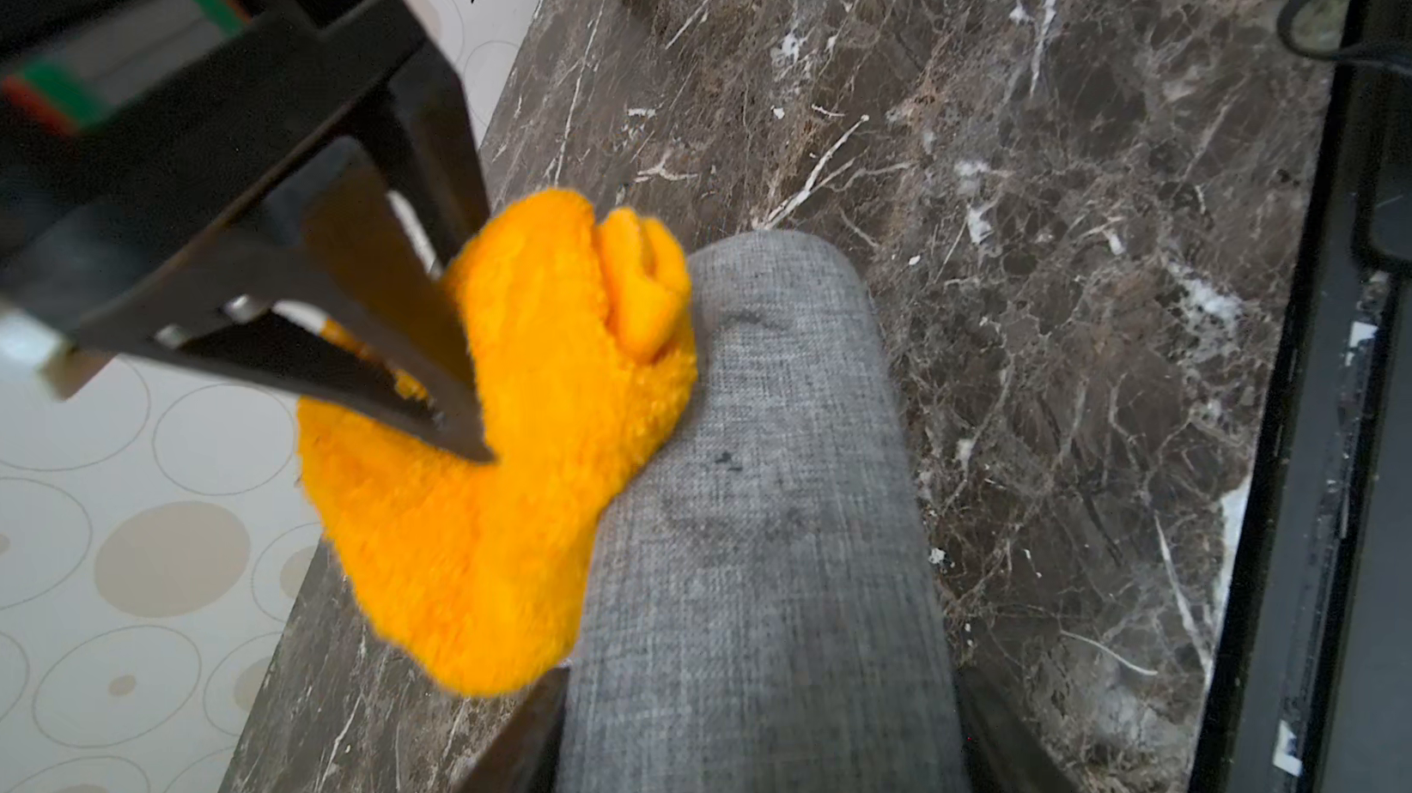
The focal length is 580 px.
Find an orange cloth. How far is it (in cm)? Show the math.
Location: (460, 541)
Endpoints: (383, 636), (588, 202)
Size in the image = √((588 − 383)² + (636 − 202)²) = 480 px
True size ≈ 11.3 cm
Depth = focal length × true size / size in the image = 580 × 11.3 / 480 = 13.7 cm
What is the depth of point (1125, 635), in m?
0.185
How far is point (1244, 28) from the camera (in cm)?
21.7
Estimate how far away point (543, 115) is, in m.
0.575
